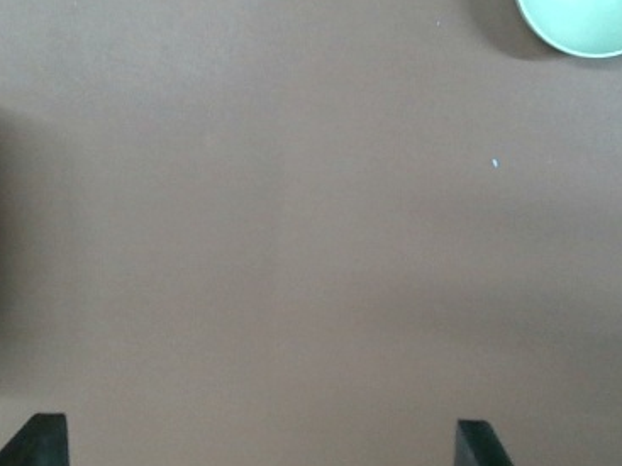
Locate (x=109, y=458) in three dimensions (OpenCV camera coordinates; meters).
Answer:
(-0.200, 0.223, 0.654)

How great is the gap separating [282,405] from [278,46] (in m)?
0.337

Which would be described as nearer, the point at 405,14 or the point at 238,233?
the point at 405,14

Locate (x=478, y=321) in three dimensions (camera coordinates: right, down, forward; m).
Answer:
(0.157, 0.082, 0.619)

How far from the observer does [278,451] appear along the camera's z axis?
0.649 meters

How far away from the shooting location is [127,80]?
22.88 inches

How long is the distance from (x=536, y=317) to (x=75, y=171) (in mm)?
448

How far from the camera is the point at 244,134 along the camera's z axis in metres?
0.589

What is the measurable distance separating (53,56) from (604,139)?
49.8 cm

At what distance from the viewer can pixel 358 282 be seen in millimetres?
614

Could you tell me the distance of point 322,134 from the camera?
23.14 inches

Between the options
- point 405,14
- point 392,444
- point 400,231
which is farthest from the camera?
point 392,444

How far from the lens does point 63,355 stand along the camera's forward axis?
0.634 meters

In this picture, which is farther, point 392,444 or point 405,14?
point 392,444

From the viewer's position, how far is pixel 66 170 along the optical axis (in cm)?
59.8

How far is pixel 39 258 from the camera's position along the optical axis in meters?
0.615

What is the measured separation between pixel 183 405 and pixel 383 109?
0.340m

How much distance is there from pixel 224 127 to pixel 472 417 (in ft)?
1.185

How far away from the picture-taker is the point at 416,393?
2.082 ft

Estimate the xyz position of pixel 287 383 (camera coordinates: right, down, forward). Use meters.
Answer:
(-0.023, 0.144, 0.635)

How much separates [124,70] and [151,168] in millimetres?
91

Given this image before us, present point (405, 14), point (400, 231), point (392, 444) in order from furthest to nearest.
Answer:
point (392, 444)
point (400, 231)
point (405, 14)

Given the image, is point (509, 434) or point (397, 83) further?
point (509, 434)
